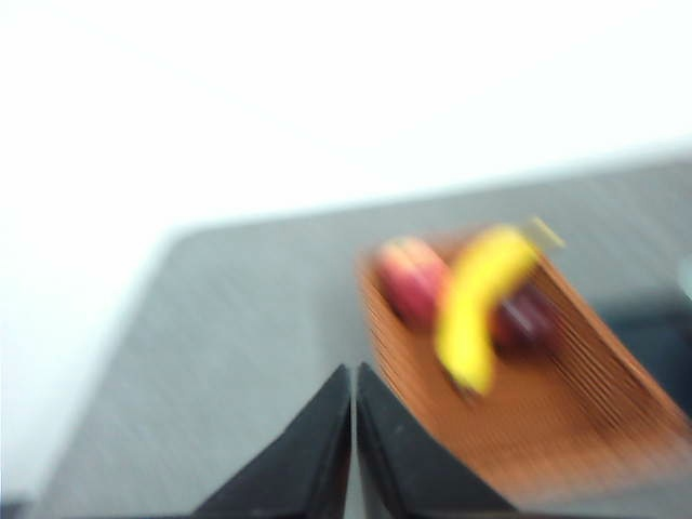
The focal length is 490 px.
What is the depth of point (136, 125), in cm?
74.2
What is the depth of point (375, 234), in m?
0.725
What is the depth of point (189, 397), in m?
0.496
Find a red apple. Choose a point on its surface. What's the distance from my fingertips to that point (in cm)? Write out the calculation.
Where the fingertips would meet: pixel (357, 377), depth ~ 12.3 cm
Red apple: pixel (414, 275), depth ~ 49.4 cm
Forward = object depth - fingertip depth = 49.4 - 12.3 = 37.1 cm
Right of the fingertips ~ 6.0 cm
Down from the fingertips ~ -1.4 cm
Distance = sqrt(forward**2 + right**2 + down**2) = sqrt(37.1**2 + 6.0**2 + (-1.4)**2) = 37.6 cm
